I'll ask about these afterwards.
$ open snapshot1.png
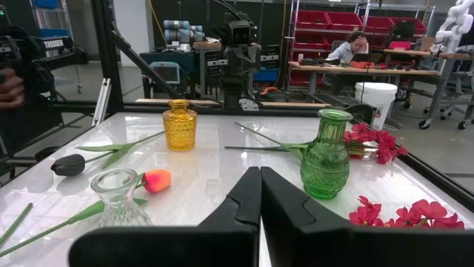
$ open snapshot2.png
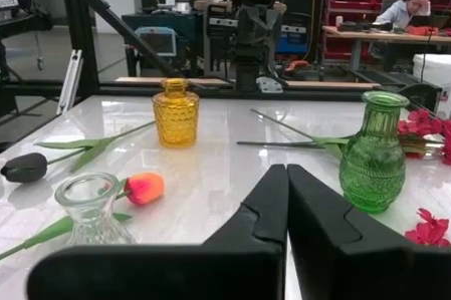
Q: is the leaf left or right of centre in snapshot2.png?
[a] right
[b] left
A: b
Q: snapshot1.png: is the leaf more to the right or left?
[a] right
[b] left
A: b
